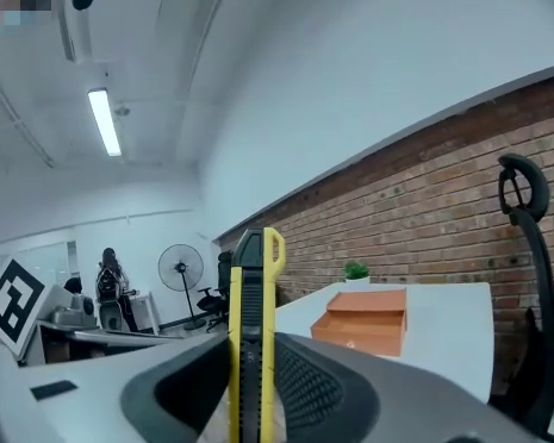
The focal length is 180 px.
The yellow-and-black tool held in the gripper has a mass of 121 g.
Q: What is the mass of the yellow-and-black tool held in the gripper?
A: The tool has a mass of 121 g.
Q: What is the depth value of the spot at pixel (353, 299)? Use a full sentence.
A: The spot at pixel (353, 299) lies at roughly 57.2 centimetres from the camera.
Q: If I'm looking through this camera, how far away is the spot at pixel (337, 235)? Use a full sentence.
A: In camera coordinates, the spot at pixel (337, 235) has a depth of 123.1 centimetres.
Q: Distance from camera: which is greater, the spot at pixel (267, 91) or the spot at pixel (142, 201)? Use a full sentence.
A: Checking the spot at pixel (267, 91) against the spot at pixel (142, 201), the farther from the camera turns out to be the spot at pixel (142, 201).
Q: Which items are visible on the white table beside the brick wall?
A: An open orange box and a small green plant in a white pot are visible.
Q: Which one is farther, camera-wise: the utility knife seen at (253, 336) or the spot at pixel (385, 179)? Use a full sentence.
A: Measured from the camera, the farther of the utility knife seen at (253, 336) and the spot at pixel (385, 179) is the spot at pixel (385, 179).
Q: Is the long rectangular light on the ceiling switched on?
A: Yes, it is.
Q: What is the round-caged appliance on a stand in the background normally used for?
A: Circulating air to cool people
